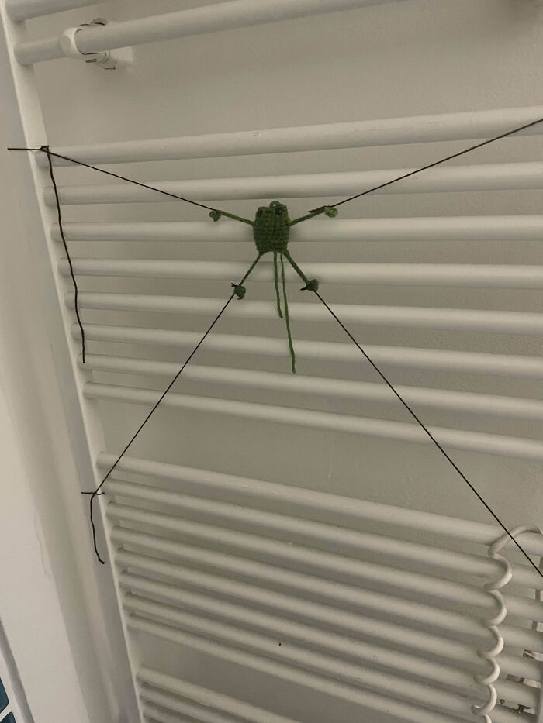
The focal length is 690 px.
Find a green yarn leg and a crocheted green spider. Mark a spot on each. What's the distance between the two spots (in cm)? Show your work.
Green yarn leg: pixel (287, 317), depth ~ 62.2 cm
Crocheted green spider: pixel (278, 246), depth ~ 60.5 cm
Difference in the image plane ~ 6.2 cm
Depth difference = 62.2 - 60.5 = 1.7 cm
Total distance = sqrt(difference in the image plane**2 + depth difference**2) = sqrt(6.2**2 + 1.7**2) = 6.4 cm
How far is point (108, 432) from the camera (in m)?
0.822
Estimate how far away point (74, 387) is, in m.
0.751
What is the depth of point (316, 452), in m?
0.732
